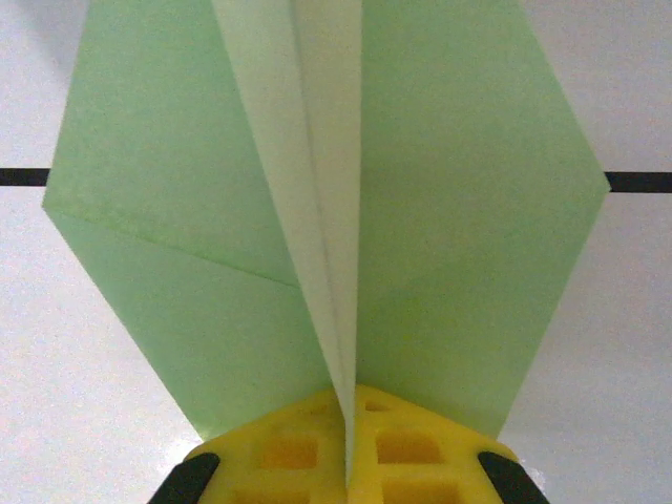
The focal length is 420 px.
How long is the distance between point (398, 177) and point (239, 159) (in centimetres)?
2.6

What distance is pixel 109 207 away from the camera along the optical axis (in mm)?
69

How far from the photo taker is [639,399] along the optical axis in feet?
0.292

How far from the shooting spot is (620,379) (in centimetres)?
8.9

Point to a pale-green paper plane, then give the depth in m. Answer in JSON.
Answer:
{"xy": [473, 210], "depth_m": 0.071}

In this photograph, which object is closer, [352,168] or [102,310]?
[352,168]

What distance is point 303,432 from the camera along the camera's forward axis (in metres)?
0.071

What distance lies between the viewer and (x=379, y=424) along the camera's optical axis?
0.072 metres

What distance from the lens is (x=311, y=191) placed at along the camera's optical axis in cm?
6.5

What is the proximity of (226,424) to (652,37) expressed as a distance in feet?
0.374

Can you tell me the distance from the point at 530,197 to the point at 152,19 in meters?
0.071

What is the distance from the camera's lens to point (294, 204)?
6.6cm

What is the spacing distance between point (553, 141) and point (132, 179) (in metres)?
0.071

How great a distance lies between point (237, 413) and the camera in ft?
0.289

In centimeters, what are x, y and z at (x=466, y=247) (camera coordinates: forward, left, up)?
(7.2, -2.3, 0.2)

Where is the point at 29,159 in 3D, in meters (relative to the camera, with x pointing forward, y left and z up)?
(0.092, 0.068, 0.022)
